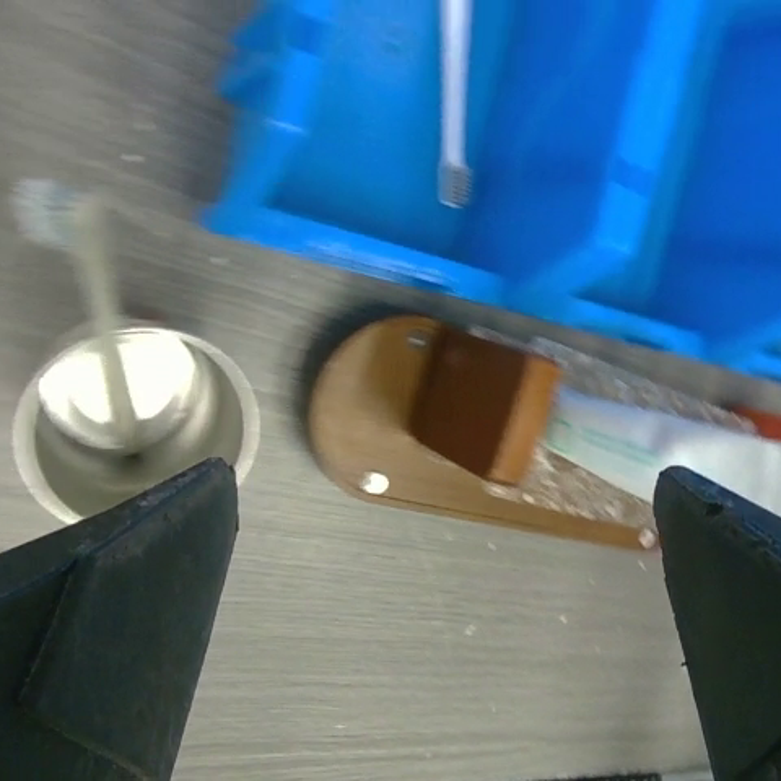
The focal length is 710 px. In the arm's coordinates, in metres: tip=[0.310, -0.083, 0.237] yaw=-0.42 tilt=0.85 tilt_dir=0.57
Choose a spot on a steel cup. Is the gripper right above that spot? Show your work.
Steel cup: at (51, 464)
Where the gripper would land: (232, 371)
Offset right in the picture ≈ -0.069 m
Offset up in the picture ≈ -0.029 m
Picture right, in the arm's axes = (cos(yaw), sin(yaw)) = (cos(-0.42), sin(-0.42)) = (0.913, -0.408)
Picture up, in the arm's axes = (-sin(yaw), cos(yaw)) = (0.408, 0.913)
Move = offset right × picture right + offset up × picture up = -0.069 × (0.913, -0.408) + (-0.029) × (0.408, 0.913) = (-0.075, 0.002) m
Target = tip + move = (0.310, -0.083) + (-0.075, 0.002) = (0.235, -0.081) m
Length of the move = √((-0.075)² + 0.002²) = 0.075 m
Lined up (within 0.02 m)? 0.075 ≥ 0.02, so no
